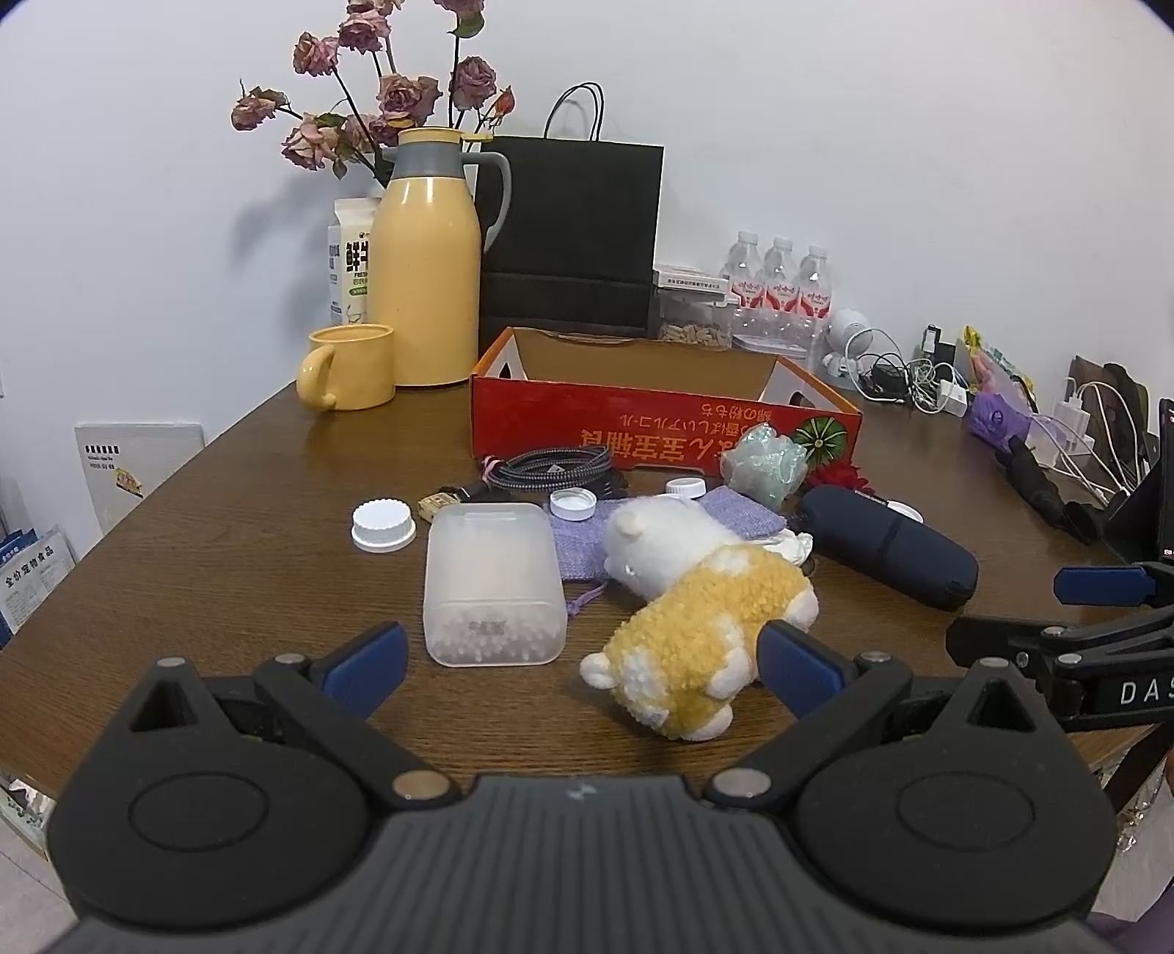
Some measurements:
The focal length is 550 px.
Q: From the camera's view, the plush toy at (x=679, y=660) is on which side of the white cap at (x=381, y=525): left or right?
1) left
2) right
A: 2
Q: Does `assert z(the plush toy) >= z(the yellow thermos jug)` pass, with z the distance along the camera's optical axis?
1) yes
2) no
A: 2
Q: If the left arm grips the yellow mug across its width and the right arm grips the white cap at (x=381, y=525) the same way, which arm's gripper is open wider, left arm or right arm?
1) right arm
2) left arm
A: 2
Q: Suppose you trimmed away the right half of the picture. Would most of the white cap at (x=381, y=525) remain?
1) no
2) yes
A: 2
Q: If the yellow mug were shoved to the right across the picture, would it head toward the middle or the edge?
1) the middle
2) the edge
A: 1
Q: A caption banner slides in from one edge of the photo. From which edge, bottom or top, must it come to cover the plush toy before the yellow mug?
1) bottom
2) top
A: 1
